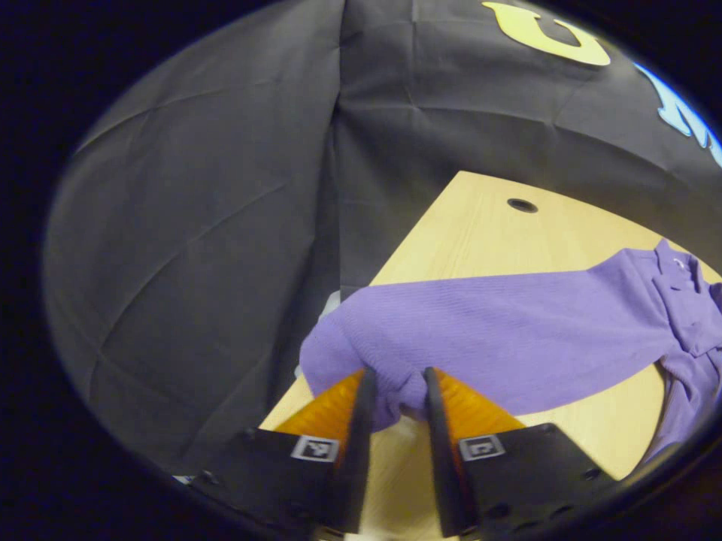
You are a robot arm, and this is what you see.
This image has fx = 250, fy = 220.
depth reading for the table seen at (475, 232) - 29.4 centimeters
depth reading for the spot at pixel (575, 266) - 21.2 centimeters
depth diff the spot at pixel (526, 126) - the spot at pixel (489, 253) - 12.2 centimeters
